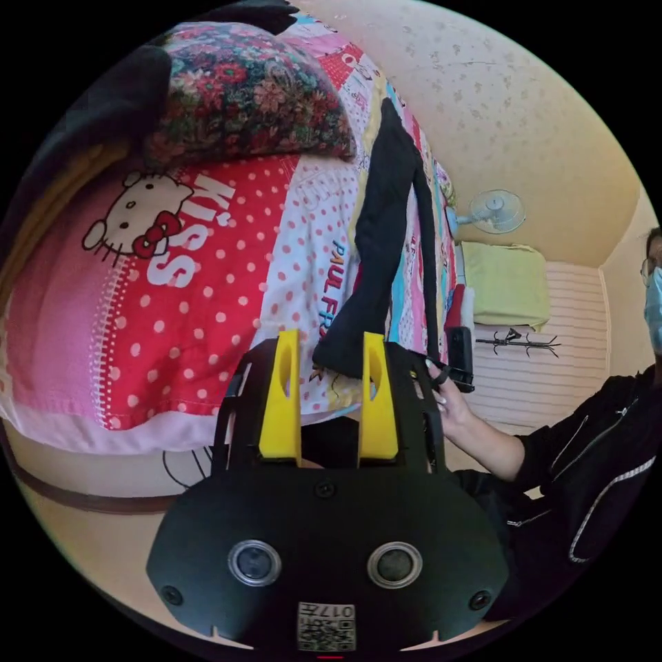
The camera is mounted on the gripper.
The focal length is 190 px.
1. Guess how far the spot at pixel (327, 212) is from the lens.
22.9 centimetres
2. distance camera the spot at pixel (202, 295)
12.8 centimetres
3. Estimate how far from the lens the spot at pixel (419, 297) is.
56.5 centimetres
